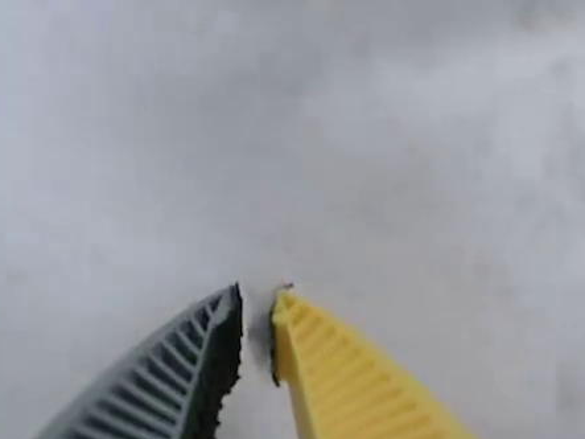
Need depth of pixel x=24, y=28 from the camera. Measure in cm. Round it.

21

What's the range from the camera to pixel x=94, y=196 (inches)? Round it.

7

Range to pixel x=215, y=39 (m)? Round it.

0.20

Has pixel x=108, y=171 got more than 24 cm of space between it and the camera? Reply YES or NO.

NO

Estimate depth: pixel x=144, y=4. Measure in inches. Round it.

8

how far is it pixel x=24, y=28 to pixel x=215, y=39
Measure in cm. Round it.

7

